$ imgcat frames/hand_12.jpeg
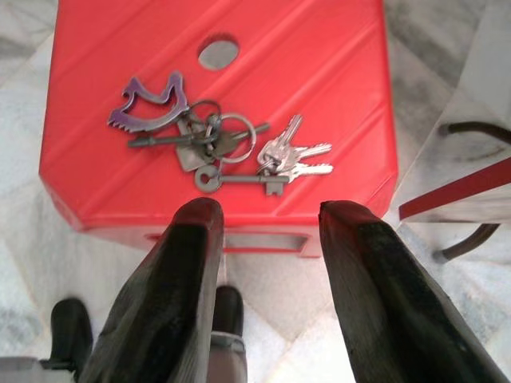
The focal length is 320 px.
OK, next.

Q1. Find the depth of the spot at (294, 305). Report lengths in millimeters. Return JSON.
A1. {"value_mm": 621}

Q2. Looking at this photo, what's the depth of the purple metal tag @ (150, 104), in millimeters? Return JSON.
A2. {"value_mm": 236}

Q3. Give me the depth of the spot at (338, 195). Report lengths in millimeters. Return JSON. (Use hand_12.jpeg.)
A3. {"value_mm": 223}

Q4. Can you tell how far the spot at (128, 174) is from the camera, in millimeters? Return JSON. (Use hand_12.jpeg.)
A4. {"value_mm": 226}

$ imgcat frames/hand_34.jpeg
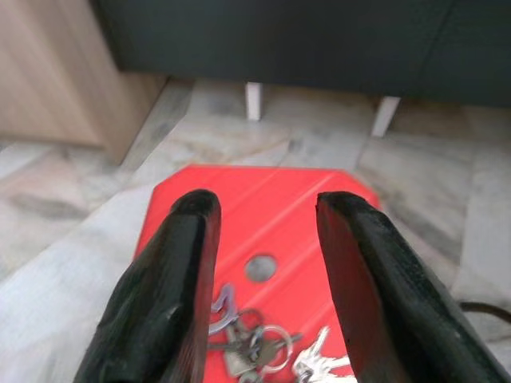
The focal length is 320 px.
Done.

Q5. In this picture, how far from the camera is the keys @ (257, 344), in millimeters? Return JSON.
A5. {"value_mm": 268}

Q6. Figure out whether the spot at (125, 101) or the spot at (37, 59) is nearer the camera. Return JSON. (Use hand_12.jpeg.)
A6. {"value": "spot at (125, 101)"}

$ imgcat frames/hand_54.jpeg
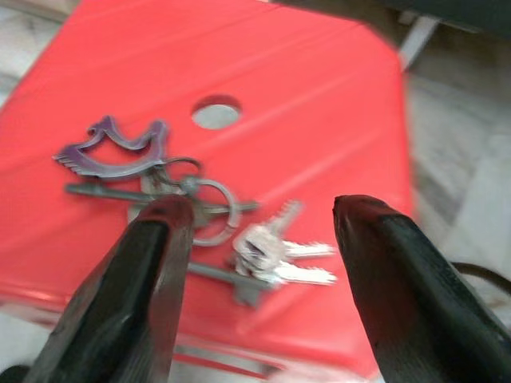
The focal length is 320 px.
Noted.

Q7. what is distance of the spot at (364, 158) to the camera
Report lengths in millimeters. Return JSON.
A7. {"value_mm": 191}

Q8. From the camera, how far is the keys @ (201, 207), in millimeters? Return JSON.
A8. {"value_mm": 162}

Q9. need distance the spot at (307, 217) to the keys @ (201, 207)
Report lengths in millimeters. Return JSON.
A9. {"value_mm": 56}

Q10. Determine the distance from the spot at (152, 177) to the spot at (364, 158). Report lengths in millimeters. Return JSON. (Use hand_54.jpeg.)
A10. {"value_mm": 122}

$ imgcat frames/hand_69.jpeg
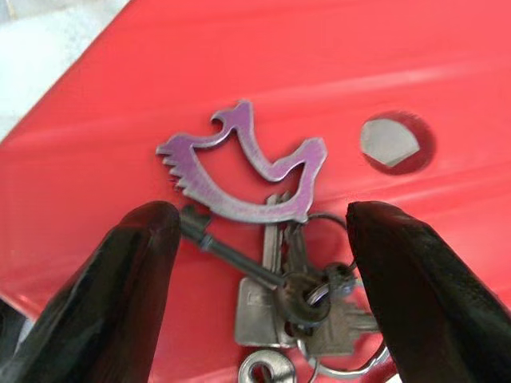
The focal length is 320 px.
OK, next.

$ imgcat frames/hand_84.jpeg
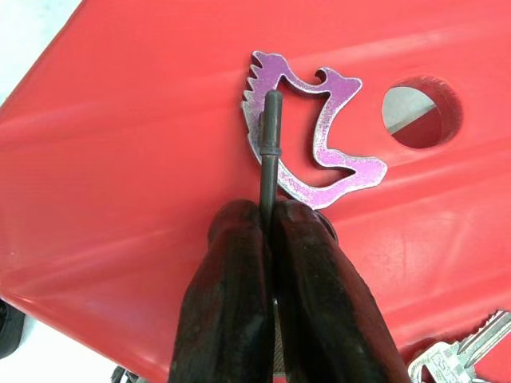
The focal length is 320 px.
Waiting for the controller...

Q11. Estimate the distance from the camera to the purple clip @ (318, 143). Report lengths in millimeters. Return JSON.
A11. {"value_mm": 107}

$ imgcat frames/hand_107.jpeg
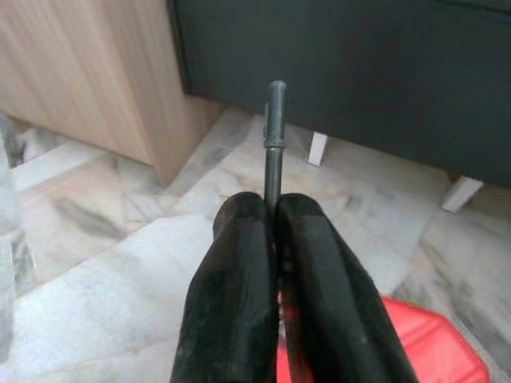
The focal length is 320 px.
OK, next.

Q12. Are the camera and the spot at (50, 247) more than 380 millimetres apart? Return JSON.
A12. {"value": true}

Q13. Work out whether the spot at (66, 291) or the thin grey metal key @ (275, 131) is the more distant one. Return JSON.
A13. {"value": "spot at (66, 291)"}

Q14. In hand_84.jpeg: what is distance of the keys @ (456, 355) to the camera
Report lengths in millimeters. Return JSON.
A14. {"value_mm": 108}

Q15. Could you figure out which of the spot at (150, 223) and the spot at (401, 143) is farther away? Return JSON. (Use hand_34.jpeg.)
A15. {"value": "spot at (401, 143)"}

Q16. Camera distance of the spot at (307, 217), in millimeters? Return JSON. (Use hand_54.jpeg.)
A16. {"value_mm": 169}

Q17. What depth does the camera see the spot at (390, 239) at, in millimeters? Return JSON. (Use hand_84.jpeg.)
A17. {"value_mm": 106}

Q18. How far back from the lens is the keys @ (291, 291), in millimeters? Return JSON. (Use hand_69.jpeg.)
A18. {"value_mm": 102}

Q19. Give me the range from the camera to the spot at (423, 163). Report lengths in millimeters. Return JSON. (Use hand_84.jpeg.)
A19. {"value_mm": 113}

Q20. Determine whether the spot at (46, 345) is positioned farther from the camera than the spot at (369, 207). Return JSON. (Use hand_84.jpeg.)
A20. {"value": true}

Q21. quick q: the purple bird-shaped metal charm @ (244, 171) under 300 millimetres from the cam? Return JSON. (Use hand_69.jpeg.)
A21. {"value": true}

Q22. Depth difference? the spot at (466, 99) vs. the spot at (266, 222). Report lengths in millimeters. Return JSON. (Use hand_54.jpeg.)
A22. {"value_mm": 679}

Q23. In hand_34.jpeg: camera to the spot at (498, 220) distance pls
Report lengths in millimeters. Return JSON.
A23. {"value_mm": 832}

